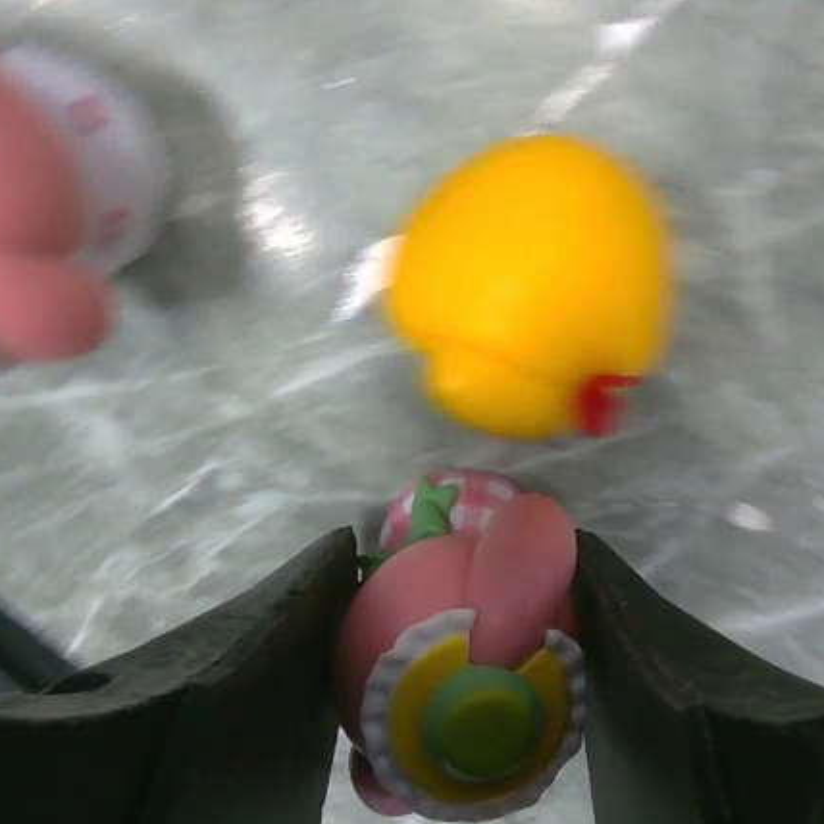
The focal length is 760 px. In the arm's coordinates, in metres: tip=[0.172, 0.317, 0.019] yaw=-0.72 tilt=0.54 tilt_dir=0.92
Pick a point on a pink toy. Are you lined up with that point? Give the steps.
Pink toy: pixel (459, 653)
Going straight down, the gripper lands at: (460, 549)
Gap right in the picture ~ 0.004 m
Gap up in the picture ~ 0.006 m, ignoring height (the point only appears below the landing spot because of the viewpoint)
Picture right, in the arm's axes = (cos(yaw), sin(yaw)) = (cos(-0.72), sin(-0.72)) = (0.752, -0.659)
Picture up, in the arm's axes = (-sin(yaw), cos(yaw)) = (0.659, 0.752)
Move = gap right * picture right + gap up * picture up = 0.004 * (0.752, -0.659) + 0.006 * (0.659, 0.752) = (0.007, 0.002) m
Target = tip + move = (0.172, 0.317) + (0.007, 0.002) = (0.179, 0.319) m
Distance to move = sqrt(0.007**2 + 0.002**2) = 0.007 m
Lined up (within 0.02 m)? 0.007 < 0.02, so yes
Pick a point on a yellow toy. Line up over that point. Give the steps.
Yellow toy: pixel (532, 282)
Going straight down, the gripper lands at: (460, 549)
Gap right in the picture ~ 0.013 m
Gap up in the picture ~ 0.057 m
Picture right, in the arm's axes = (cos(yaw), sin(yaw)) = (cos(-0.72), sin(-0.72)) = (0.752, -0.659)
Picture up, in the arm's axes = (-sin(yaw), cos(yaw)) = (0.659, 0.752)
Move = gap right * picture right + gap up * picture up = 0.013 * (0.752, -0.659) + 0.057 * (0.659, 0.752) = (0.047, 0.034) m
Target = tip + move = (0.172, 0.317) + (0.047, 0.034) = (0.219, 0.351) m
Distance to move = sqrt(0.047**2 + 0.034**2) = 0.058 m
Lined up before the move (within 0.02 m)? 0.058 >= 0.02, so no
